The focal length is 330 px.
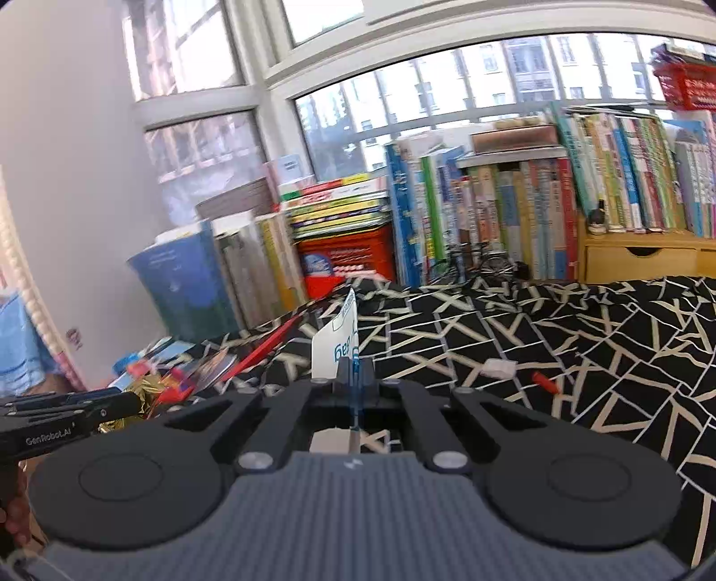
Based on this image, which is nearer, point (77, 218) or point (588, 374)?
point (588, 374)

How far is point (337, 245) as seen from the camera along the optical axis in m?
0.701

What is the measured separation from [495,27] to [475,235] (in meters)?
0.479

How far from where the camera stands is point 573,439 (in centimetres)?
5.4

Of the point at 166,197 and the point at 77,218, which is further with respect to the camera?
the point at 166,197

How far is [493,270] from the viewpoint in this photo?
58.9 centimetres

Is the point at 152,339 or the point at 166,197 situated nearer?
the point at 152,339

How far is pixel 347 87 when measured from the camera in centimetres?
85.7

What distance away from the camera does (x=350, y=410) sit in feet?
0.290

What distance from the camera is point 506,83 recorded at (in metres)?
0.649

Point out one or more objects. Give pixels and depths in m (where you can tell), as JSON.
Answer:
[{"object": "small white scrap", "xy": [499, 367], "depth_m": 0.381}, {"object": "gold wrapper", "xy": [146, 389]}, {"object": "flat white-and-blue bag", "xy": [336, 344], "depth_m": 0.158}, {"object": "cloth", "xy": [582, 349], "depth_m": 0.370}]

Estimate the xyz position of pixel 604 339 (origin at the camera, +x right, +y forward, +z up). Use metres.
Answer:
(0.351, 0.367, -0.077)

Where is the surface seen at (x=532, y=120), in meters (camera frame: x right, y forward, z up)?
(0.339, 0.512, 0.312)

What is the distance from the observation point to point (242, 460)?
5.5cm

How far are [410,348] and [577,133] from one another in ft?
1.567

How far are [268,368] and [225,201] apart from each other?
510 mm

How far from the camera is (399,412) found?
8.5cm

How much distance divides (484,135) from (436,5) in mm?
353
